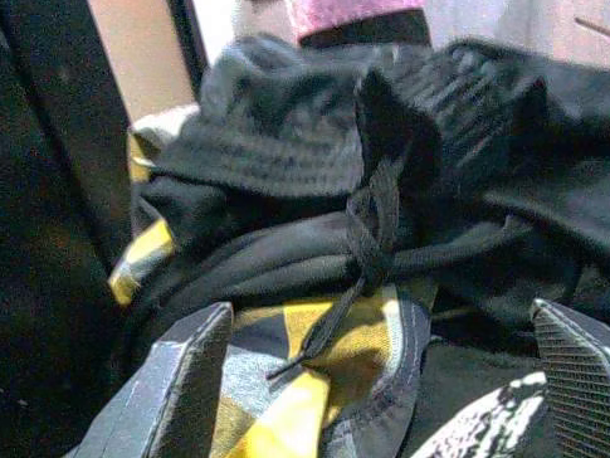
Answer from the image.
(1) Give me the depth of point (227, 278). No need to be exact.
Solution: ~18 cm.
(2) camera to point (366, 296) distance pls
No need to be exact.
Solution: ~17 cm.
(3) Estimate the distance between the camera and point (389, 210). No need to be exact.
Solution: ~16 cm.
(4) Distance of point (543, 276) from the lens? No need to be exact.
Solution: ~18 cm.
(5) Estimate depth: point (513, 283). No need to be exact.
Solution: ~18 cm.
(6) Measure point (385, 347) to point (366, 296), straight line. No need to be exact.
Solution: ~2 cm.
(7) What distance separates point (385, 347) from the camera? No need to be exact.
Solution: ~16 cm.
(8) Depth to point (398, 199), please. No need to be exact.
Solution: ~16 cm.
